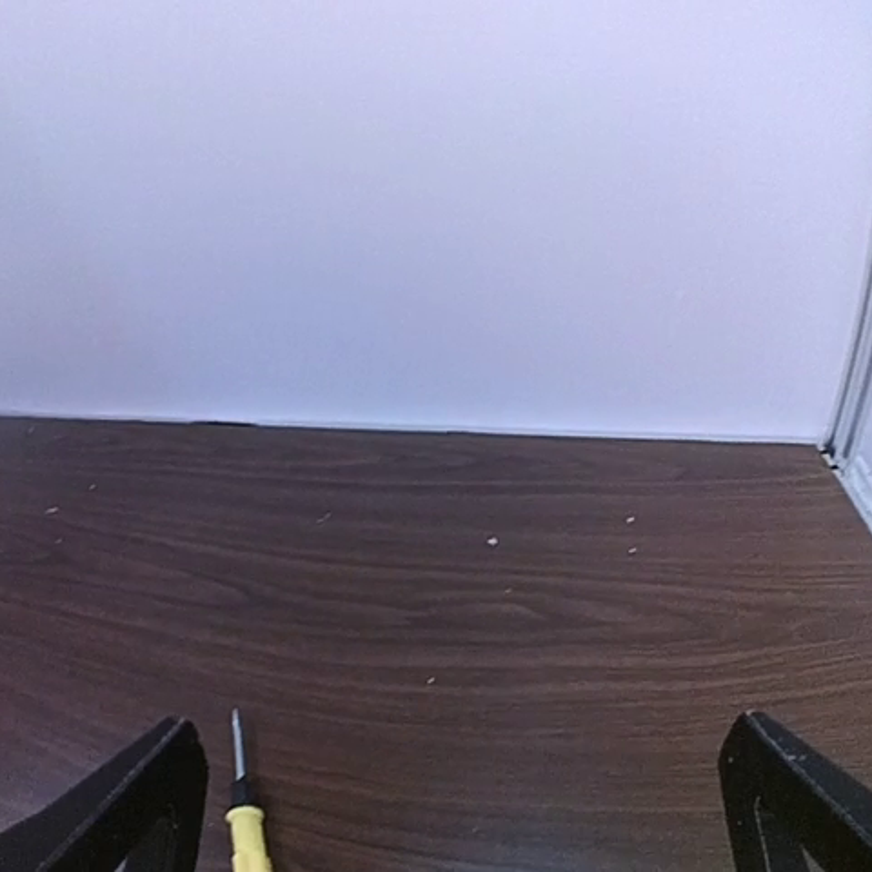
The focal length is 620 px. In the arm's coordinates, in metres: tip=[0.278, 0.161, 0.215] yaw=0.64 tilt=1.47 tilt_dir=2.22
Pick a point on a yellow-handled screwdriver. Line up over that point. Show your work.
Yellow-handled screwdriver: at (247, 818)
Where the gripper would land: below the image
Gap right in the image ≈ -0.118 m
Gap up in the image ≈ 0.072 m
Image right, in the arm's axes = (cos(yaw), sin(yaw)) = (cos(0.64), sin(0.64)) = (0.802, 0.597)
Image up, in the arm's axes = (-sin(yaw), cos(yaw)) = (-0.597, 0.802)
Move = gap right × image right + gap up × image up = -0.118 × (0.802, 0.597) + 0.072 × (-0.597, 0.802) = (-0.138, -0.013) m
Target = tip + move = (0.278, 0.161) + (-0.138, -0.013) = (0.140, 0.148) m
Length of the move = √((-0.138)² + (-0.013)²) = 0.139 m
Already lined up (within 0.02 m)? 0.139 ≥ 0.02, so no
